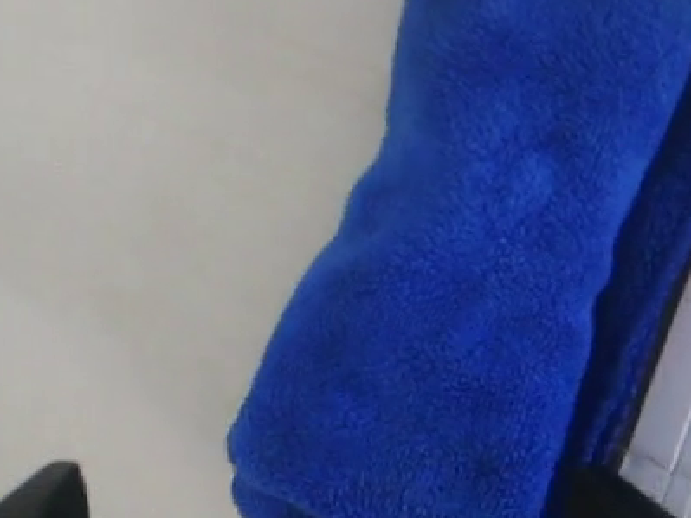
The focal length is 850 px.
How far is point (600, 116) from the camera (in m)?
0.161
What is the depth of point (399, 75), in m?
0.180
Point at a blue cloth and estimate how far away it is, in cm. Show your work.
Pixel: (510, 246)
Endpoints: (357, 185), (669, 305)
Size in pixels = √((669 − 357)² + (305 − 185)²) = 334 px
True size ≈ 6.8 cm
Distance from the camera = focal length × true size ÷ size in pixels = 850 × 6.8 ÷ 334 = 17.3 cm
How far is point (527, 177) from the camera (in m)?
0.162
